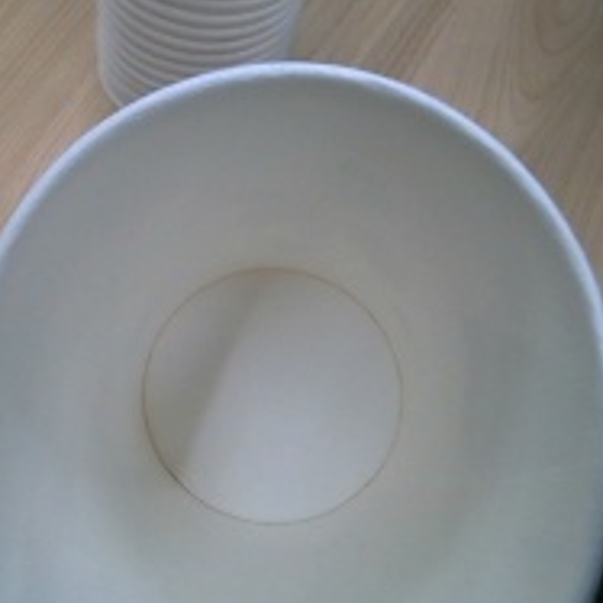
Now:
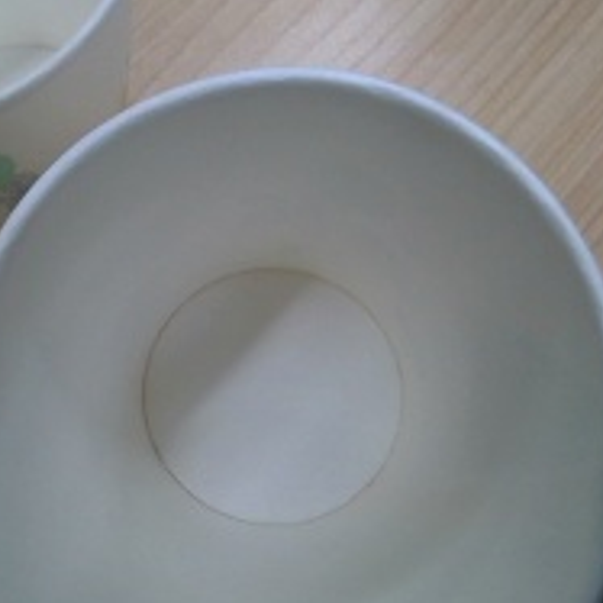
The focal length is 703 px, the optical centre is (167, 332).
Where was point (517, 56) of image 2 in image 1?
hidden
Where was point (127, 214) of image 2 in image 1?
moved
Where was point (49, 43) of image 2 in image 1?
out of view
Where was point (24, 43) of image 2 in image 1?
out of view
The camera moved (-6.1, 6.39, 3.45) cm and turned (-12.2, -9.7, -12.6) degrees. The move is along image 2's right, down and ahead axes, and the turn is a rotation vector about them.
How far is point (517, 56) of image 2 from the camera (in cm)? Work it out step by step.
In image 1: hidden, so can't triangulate
Depth by eye ≈ 18.0 cm
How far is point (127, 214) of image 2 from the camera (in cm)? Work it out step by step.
In image 1: it moved, so can't triangulate
Depth by eye ≈ 8.8 cm
